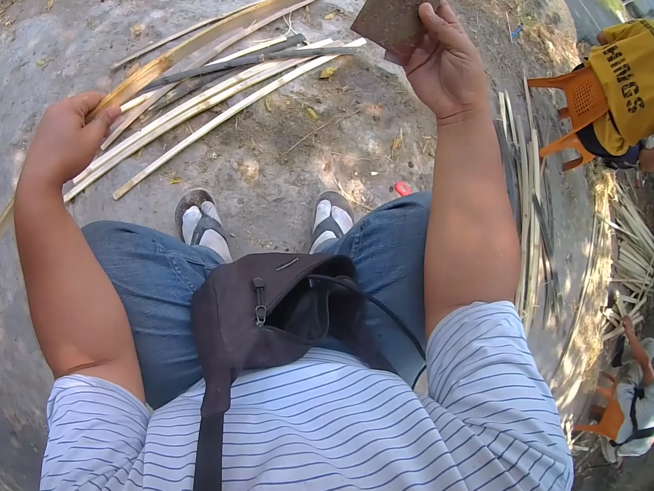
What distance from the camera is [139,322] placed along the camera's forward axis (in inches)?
10.89

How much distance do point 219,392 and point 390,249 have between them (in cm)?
25.3

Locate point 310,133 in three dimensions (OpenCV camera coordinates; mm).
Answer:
(-37, -286, 725)

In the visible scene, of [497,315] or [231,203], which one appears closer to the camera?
[497,315]

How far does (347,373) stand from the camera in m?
0.29

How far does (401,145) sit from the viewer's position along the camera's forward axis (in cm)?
78.2

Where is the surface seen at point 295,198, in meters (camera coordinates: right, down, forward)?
(-0.075, -0.115, 0.718)

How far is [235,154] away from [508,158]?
853mm

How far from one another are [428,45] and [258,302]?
0.33 meters

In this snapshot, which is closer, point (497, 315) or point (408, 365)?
point (497, 315)

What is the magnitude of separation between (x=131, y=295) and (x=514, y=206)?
105.3cm

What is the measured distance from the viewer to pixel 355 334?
355mm

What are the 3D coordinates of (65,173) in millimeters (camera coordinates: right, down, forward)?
(-223, -65, 178)

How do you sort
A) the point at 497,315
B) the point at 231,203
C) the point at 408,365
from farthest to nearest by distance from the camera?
the point at 231,203 → the point at 408,365 → the point at 497,315

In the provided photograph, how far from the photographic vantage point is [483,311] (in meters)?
0.27

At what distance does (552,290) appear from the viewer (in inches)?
36.54

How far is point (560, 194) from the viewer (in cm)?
91.6

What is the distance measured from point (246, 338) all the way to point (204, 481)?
136 mm

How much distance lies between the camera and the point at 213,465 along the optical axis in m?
0.15

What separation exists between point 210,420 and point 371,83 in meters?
0.87

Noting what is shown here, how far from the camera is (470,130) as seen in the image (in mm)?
266

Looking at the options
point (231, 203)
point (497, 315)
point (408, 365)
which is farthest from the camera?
point (231, 203)
